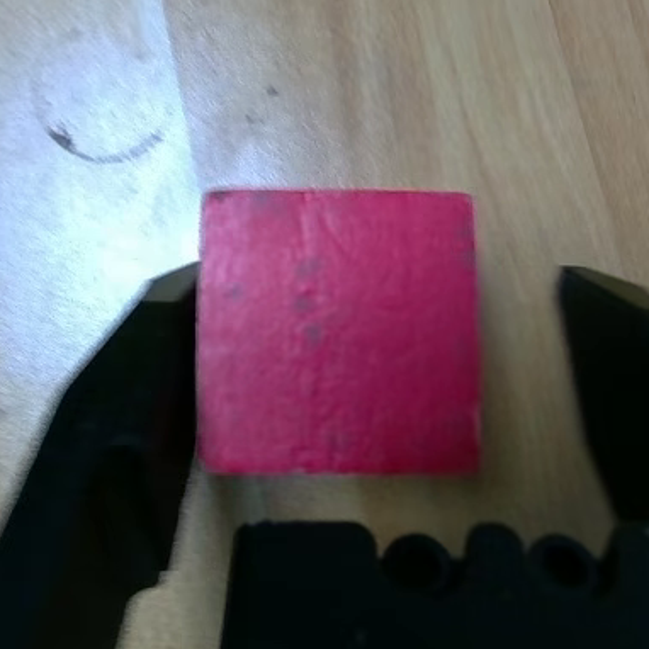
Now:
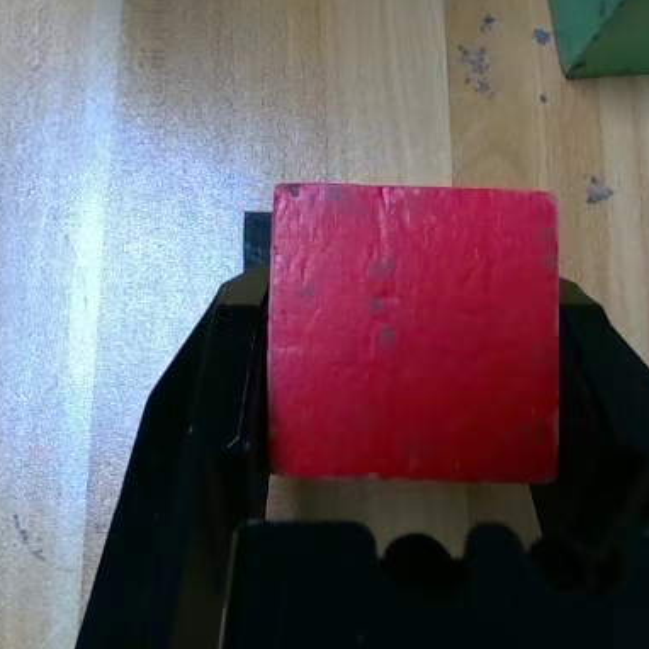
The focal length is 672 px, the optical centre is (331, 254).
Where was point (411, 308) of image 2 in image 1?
moved
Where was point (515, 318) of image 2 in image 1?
moved
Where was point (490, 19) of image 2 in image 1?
out of view
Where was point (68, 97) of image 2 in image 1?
out of view
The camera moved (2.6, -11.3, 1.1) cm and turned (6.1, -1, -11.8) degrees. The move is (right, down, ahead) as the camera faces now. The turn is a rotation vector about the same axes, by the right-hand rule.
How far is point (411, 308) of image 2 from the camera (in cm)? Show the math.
In image 1: it moved, so can't triangulate
Estimated depth ≈ 9.6 cm
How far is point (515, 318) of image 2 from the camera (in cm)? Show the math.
In image 1: it moved, so can't triangulate
Estimated depth ≈ 9.6 cm
